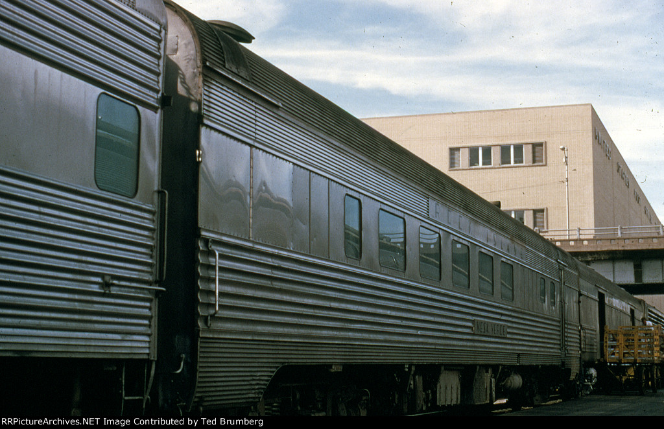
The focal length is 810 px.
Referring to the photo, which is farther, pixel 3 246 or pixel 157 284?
pixel 157 284

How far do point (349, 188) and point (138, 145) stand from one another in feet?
11.6

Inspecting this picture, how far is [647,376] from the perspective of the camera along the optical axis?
27.0 m

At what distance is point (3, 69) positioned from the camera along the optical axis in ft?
15.5

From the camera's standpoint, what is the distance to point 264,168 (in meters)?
7.29

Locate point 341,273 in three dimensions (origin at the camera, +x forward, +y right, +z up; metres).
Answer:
(8.51, 0.10, -0.62)

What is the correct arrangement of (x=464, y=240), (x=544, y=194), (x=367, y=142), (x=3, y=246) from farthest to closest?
(x=544, y=194) → (x=464, y=240) → (x=367, y=142) → (x=3, y=246)

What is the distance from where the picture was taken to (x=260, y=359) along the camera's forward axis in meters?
6.95

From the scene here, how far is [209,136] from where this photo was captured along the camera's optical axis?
254 inches

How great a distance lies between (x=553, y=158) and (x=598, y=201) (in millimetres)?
4240

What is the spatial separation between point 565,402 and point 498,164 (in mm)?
33462

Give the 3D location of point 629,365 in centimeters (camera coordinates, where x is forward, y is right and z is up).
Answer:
(2548, 939, -475)

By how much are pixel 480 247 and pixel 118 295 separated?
911 cm

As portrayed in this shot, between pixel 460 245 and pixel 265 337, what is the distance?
6190 millimetres

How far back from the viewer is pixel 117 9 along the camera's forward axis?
5699mm

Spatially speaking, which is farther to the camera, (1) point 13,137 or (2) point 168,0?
(2) point 168,0

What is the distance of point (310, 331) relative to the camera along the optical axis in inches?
306

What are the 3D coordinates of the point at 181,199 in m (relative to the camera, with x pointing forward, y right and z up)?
(6.23, -1.16, 0.12)

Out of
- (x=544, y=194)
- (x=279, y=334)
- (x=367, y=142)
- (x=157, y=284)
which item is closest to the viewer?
(x=157, y=284)

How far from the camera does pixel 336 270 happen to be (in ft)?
27.6

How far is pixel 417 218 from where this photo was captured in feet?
36.0

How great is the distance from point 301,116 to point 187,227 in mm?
2367
